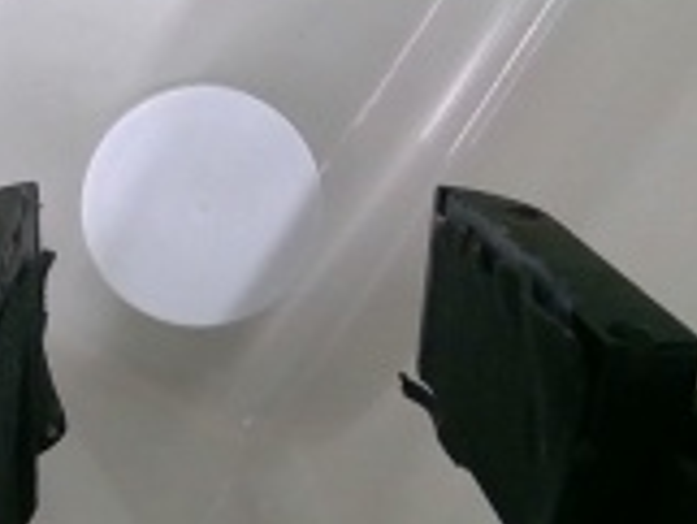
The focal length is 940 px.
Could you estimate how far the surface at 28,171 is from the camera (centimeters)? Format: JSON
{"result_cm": 19.9}
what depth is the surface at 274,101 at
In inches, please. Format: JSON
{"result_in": 8.2}
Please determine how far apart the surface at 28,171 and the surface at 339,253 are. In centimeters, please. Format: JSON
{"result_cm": 7.2}
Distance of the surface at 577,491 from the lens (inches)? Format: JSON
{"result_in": 3.2}
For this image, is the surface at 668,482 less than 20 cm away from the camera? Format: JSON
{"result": true}
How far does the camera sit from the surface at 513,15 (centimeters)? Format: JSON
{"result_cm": 21.4}
